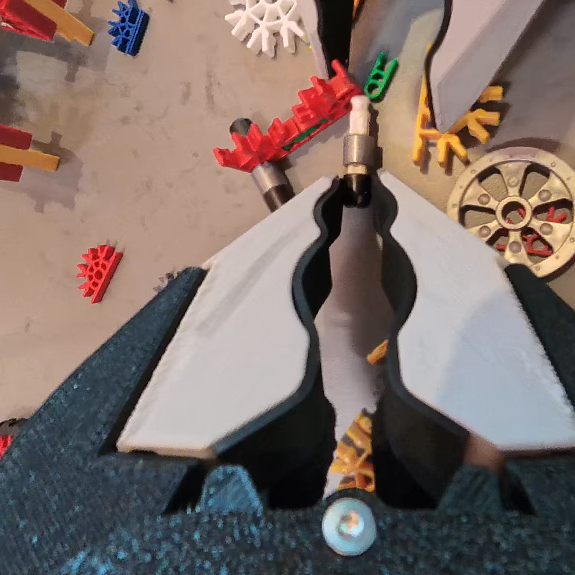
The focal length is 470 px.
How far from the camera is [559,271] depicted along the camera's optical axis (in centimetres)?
12.4

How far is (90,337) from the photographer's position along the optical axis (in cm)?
20.5

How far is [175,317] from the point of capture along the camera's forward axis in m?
0.089

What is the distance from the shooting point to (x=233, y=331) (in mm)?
84

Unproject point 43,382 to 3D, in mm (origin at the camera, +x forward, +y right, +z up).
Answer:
(218, -97, -37)

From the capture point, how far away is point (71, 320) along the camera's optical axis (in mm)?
209

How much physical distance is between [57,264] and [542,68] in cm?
19.6

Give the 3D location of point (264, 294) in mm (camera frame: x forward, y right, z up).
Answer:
(91, -4, -1)

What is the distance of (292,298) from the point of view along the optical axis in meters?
0.089

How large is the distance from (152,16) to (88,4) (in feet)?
0.107

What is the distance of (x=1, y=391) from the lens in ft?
0.749

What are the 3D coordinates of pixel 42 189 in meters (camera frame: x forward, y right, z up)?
(0.210, -0.100, 0.043)

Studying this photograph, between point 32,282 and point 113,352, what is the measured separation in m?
0.153

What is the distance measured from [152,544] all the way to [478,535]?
0.035 metres

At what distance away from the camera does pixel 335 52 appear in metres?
0.128

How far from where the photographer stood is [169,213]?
0.184 m
